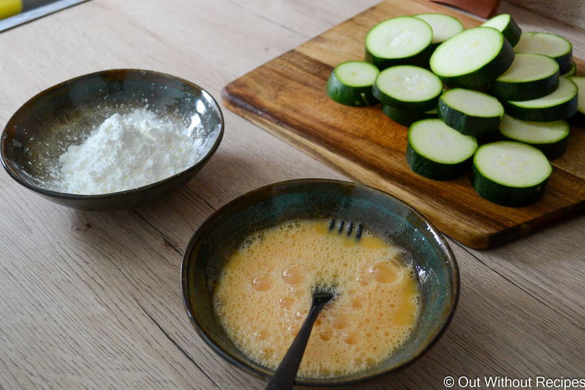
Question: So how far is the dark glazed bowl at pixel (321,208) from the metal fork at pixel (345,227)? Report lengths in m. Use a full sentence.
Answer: Measured point to point, the dark glazed bowl at pixel (321,208) and the metal fork at pixel (345,227) are 0.020 m apart.

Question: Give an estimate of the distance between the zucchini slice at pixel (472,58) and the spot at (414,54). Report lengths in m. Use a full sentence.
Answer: The distance of the zucchini slice at pixel (472,58) from the spot at (414,54) is about 0.053 m.

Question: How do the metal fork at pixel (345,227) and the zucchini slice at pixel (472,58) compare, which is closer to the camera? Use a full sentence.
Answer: Looking at the metal fork at pixel (345,227) and the zucchini slice at pixel (472,58), the camera sits closer to the metal fork.

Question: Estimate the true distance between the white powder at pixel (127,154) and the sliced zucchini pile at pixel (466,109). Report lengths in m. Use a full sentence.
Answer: Measured point to point, the white powder at pixel (127,154) and the sliced zucchini pile at pixel (466,109) are 0.245 m apart.

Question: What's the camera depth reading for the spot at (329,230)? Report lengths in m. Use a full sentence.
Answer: The depth of the spot at (329,230) is 0.535 m.

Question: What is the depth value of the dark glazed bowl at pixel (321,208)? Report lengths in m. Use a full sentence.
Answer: Relative to the camera, the dark glazed bowl at pixel (321,208) sits at a depth of 0.538 m.

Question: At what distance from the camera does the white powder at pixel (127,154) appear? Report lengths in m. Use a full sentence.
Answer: The camera is separated from the white powder at pixel (127,154) by 0.566 m.

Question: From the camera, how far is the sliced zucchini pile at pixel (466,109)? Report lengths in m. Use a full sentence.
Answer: The sliced zucchini pile at pixel (466,109) appears at a camera distance of 0.607 m.

